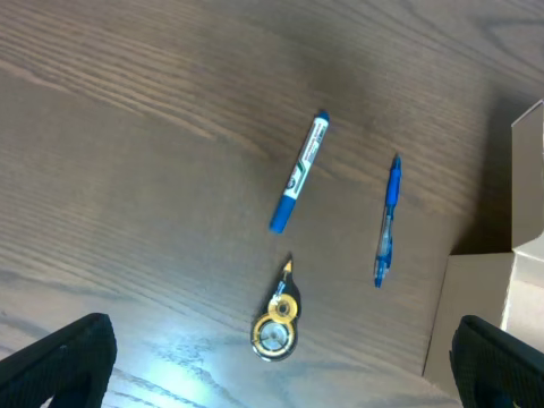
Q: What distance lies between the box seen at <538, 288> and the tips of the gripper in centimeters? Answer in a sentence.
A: The box lies roughly 42.9 centimeters from the fingertips.
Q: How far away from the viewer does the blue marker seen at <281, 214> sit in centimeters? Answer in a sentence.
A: The camera's distance to the blue marker seen at <281, 214> comes out to 38.1 centimeters.
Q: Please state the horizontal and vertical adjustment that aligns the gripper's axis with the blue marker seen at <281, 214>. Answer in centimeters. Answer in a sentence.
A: In the gripper's own frame, pointing the fingers straight at the blue marker seen at <281, 214> calls for a shift of 0.1 centimeters right and 10.5 centimeters down.
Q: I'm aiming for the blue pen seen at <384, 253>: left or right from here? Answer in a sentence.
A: In the photo, the blue pen seen at <384, 253> is found to the right of the gripper.
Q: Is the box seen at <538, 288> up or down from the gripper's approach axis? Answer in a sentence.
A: In the tool frame, pointing straight at the box seen at <538, 288> requires the gripper to move down.
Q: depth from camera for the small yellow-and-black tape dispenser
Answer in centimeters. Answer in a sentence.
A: The estimated depth of the small yellow-and-black tape dispenser from the camera is 36.3 centimeters.
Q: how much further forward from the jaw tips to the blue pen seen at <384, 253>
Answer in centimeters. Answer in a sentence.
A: The forward distance from the fingertips along the tool axis to the blue pen seen at <384, 253> is 26.0 centimeters.
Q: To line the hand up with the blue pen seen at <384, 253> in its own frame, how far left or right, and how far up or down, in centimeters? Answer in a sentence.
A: The sideways and vertical offset from the gripper's axis to the blue pen seen at <384, 253> is 11.1 centimeters right and 14.8 centimeters down.
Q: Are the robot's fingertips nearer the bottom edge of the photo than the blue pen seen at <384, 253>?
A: Yes.
